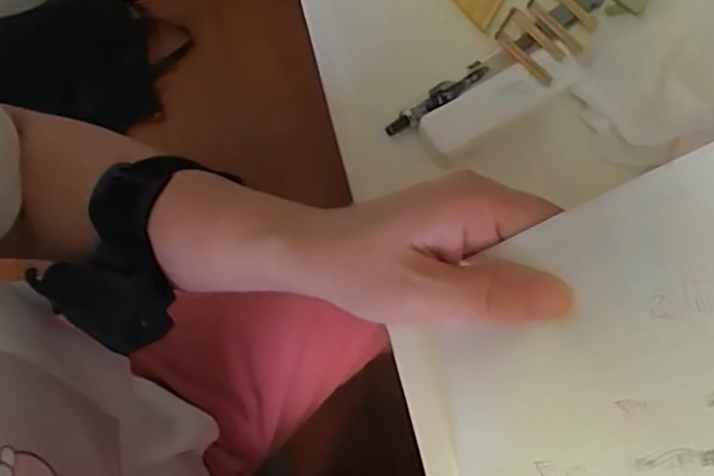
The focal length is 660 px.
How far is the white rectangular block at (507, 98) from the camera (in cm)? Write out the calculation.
Endpoints: (427, 141), (573, 60)
Real size ≈ 7.7 cm
Size in pixels = √((573 − 427)² + (141 − 60)²) = 167 px
Depth = focal length × real size ÷ size in pixels = 660 × 7.7 ÷ 167 = 30.4 cm
